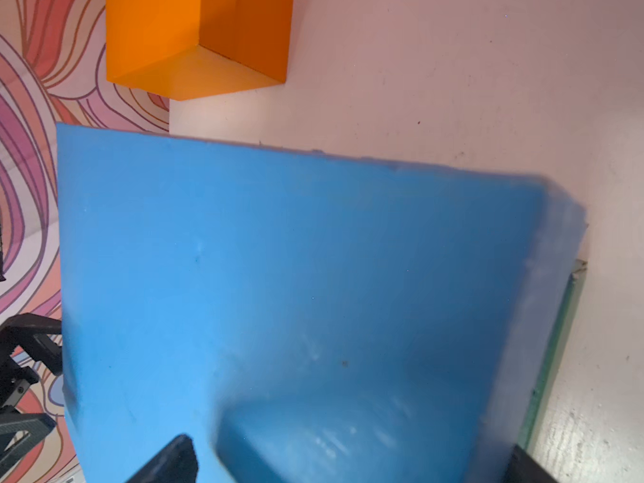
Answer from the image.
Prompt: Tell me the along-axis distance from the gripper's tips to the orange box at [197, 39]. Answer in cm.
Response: 33.8 cm.

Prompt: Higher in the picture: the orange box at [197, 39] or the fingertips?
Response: The orange box at [197, 39].

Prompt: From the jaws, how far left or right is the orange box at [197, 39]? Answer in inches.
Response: Left 6.2 in.

